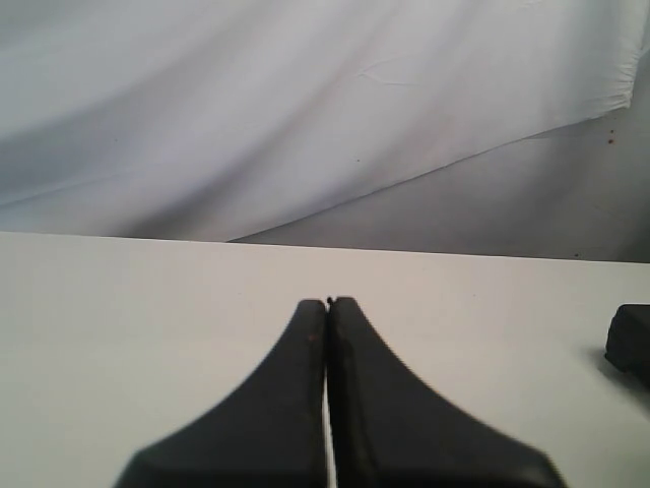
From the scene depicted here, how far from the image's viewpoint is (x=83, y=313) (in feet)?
1.790

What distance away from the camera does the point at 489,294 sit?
0.656 meters

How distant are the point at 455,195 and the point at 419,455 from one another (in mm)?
913

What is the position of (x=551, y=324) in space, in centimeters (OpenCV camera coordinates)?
(27.0, 12.2, 59.5)

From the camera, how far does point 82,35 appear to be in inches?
27.93

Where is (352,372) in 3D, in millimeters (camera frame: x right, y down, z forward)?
(5, 25, 82)

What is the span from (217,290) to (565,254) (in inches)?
29.36

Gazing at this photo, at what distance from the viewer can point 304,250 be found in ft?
2.413

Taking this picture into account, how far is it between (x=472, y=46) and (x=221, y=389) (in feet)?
2.108

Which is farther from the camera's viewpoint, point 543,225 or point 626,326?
point 543,225

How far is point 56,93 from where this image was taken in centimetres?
73.5

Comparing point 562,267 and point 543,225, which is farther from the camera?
point 543,225

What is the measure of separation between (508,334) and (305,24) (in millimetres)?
512

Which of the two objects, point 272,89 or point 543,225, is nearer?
point 272,89

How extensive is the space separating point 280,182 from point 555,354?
0.500 m

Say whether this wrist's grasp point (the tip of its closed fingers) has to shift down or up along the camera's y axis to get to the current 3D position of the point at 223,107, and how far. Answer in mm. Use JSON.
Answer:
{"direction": "up", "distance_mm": 210}

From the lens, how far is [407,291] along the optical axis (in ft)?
2.117

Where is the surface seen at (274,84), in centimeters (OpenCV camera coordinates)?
(-7.5, -21.2, 77.6)

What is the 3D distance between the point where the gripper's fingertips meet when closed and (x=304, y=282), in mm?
529

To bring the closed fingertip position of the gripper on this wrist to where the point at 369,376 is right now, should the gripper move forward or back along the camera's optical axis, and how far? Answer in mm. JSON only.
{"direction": "back", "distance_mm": 40}

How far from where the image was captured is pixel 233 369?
0.473m

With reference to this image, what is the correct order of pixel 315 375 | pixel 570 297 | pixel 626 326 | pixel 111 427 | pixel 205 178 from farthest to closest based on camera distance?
1. pixel 205 178
2. pixel 570 297
3. pixel 626 326
4. pixel 111 427
5. pixel 315 375

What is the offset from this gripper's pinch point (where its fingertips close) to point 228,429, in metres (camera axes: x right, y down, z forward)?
(-0.014, -0.006, -0.056)

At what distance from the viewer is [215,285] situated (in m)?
0.621

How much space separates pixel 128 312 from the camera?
55.3 cm

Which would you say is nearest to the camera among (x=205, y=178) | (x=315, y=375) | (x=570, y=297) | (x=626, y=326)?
(x=315, y=375)

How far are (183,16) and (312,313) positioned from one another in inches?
28.07
